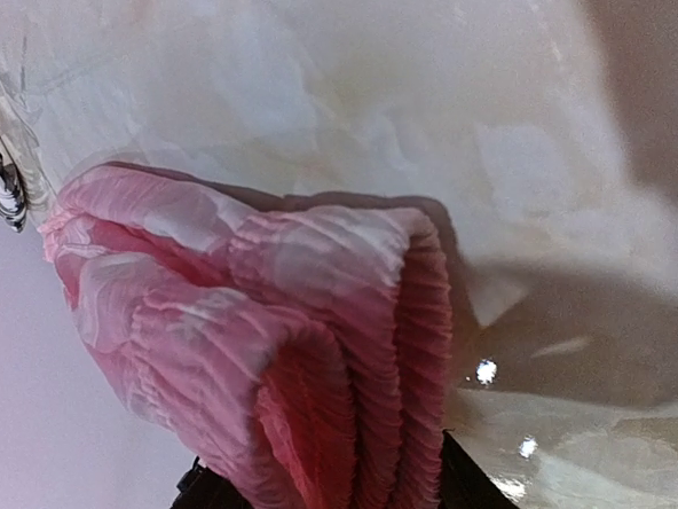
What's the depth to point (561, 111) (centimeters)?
Its depth is about 4.4 centimeters.

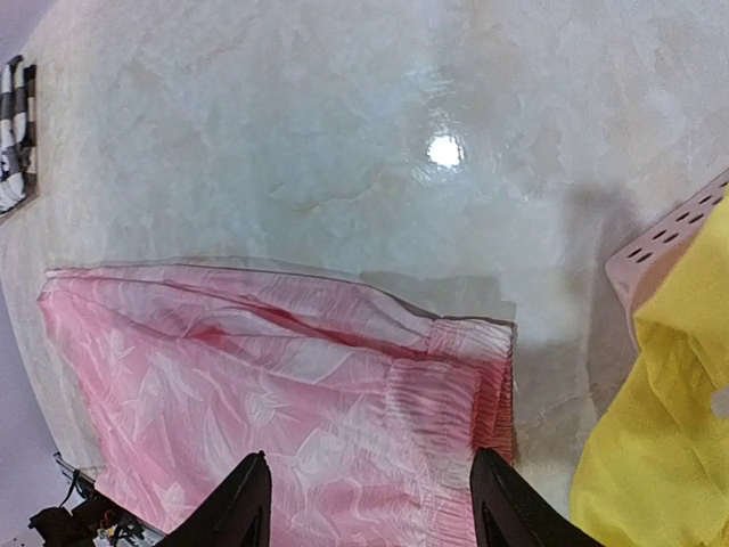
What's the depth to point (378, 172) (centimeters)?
Its depth is about 20.4 centimeters.

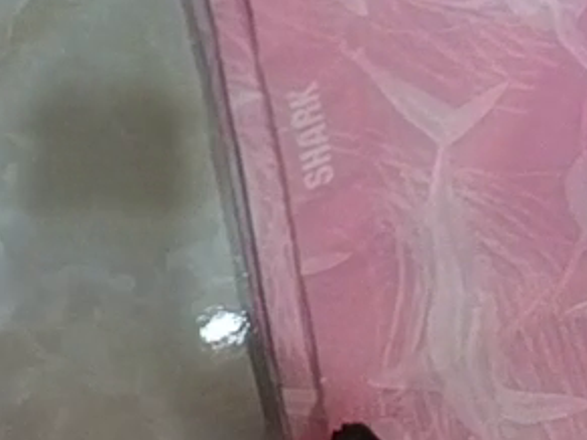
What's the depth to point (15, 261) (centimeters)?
Its depth is about 16.3 centimeters.

